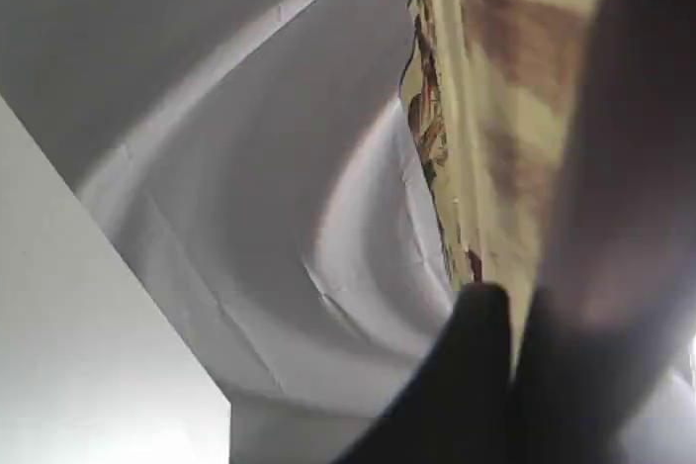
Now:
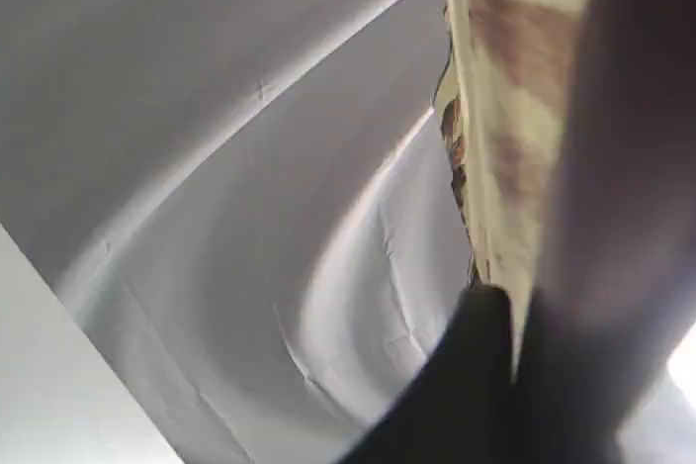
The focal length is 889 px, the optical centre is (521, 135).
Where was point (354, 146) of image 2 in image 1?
[375, 69]
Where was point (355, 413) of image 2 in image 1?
[370, 331]
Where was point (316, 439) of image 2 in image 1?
[332, 353]
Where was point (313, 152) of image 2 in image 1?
[335, 73]
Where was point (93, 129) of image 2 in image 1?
[117, 41]
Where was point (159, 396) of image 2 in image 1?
[181, 307]
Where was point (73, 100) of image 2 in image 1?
[98, 12]
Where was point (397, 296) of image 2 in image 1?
[414, 219]
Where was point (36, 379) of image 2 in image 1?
[72, 276]
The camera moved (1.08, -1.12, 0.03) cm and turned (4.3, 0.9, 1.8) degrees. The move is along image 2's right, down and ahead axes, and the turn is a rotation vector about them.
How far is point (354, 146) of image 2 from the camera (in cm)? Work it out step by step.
Same point in image 1: (375, 69)
Lens distortion: small
Corrected for the turn = (375, 69) rotated by (-4.3, -0.9, -1.8) degrees = (360, 141)
Parallax in x = 360 − 354 = 6 px, too small to triangulate
Estimated depth ≈ 153.5 cm
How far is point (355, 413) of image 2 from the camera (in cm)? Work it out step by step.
Same point in image 1: (370, 331)
Lens distortion: small
Corrected for the turn = (370, 331) rotated by (-4.3, -0.9, -1.8) degrees = (360, 408)
Parallax in x = 360 − 355 = 5 px, too small to triangulate
Estimated depth ≈ 207.7 cm
